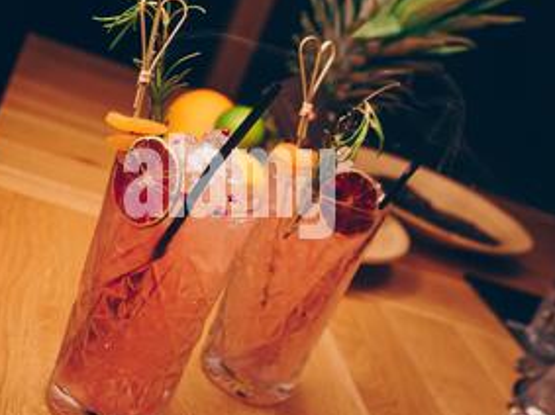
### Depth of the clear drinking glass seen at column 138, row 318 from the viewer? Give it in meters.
It's 0.665 m away.

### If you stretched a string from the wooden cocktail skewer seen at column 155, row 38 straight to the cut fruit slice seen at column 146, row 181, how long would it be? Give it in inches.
approx 3.0 in

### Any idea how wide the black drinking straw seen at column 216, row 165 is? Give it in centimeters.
0.5 cm

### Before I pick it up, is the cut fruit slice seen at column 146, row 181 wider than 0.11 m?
no

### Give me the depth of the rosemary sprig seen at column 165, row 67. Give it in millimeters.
Roughly 662 mm from the viewpoint.

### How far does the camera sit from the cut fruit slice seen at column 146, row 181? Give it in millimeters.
I'd estimate 632 mm.

